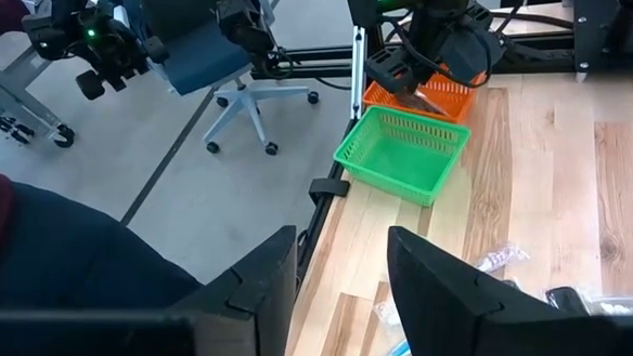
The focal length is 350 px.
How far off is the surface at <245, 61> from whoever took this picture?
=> around 1.55 m
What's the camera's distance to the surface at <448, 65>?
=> around 0.41 m
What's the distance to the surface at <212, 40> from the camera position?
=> around 1.60 m
